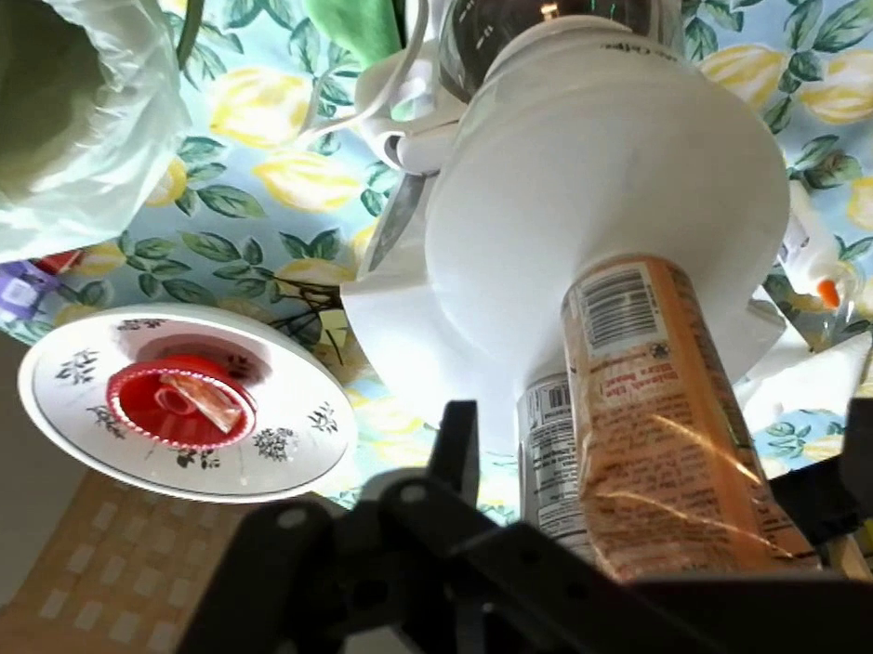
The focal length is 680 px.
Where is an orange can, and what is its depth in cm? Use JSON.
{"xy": [643, 419], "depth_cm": 22.4}
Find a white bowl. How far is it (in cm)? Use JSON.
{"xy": [59, 419], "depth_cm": 72.3}
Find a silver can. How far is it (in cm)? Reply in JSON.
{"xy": [547, 446], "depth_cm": 31.0}
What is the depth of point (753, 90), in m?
0.57
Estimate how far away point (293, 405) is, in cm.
78.2
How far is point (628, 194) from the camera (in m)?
0.26
